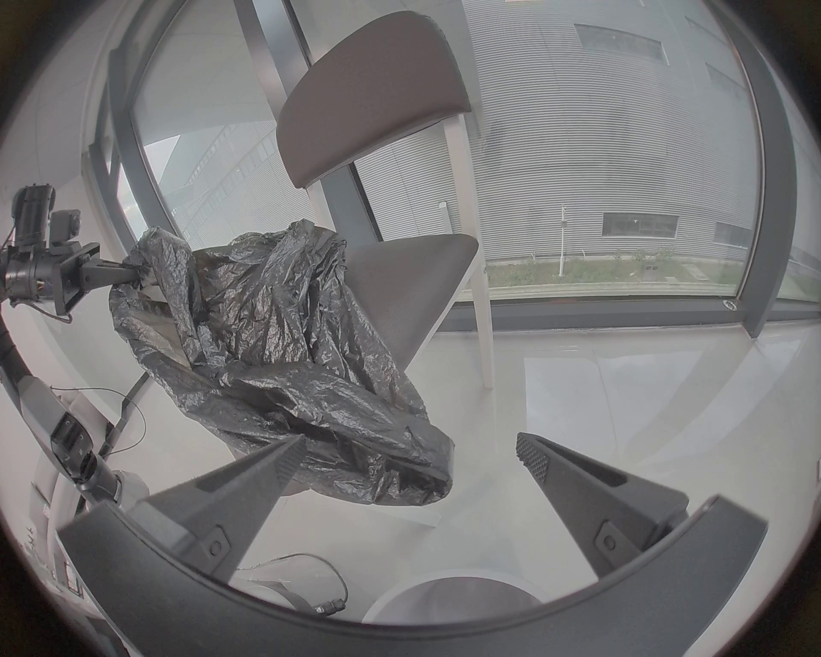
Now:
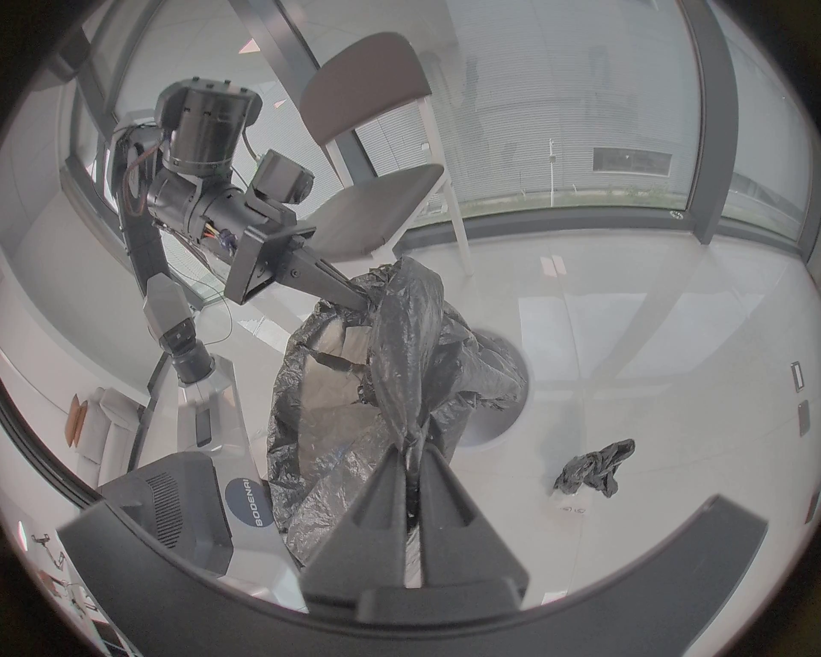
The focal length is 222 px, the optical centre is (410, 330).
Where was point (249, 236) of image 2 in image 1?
moved
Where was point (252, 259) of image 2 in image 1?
moved
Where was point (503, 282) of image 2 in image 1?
[528, 402]
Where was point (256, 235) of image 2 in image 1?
moved
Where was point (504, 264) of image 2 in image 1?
[528, 369]
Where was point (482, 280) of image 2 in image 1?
[497, 394]
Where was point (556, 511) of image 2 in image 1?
out of view
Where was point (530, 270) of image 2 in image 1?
[564, 383]
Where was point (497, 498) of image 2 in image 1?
out of view
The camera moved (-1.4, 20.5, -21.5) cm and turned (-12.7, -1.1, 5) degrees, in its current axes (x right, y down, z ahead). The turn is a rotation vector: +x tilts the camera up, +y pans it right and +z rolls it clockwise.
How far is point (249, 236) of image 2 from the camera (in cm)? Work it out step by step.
Same point in image 1: it moved, so can't triangulate
Estimated depth ≈ 11.8 cm
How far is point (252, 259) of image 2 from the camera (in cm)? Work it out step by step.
Same point in image 1: it moved, so can't triangulate
Estimated depth ≈ 12.5 cm
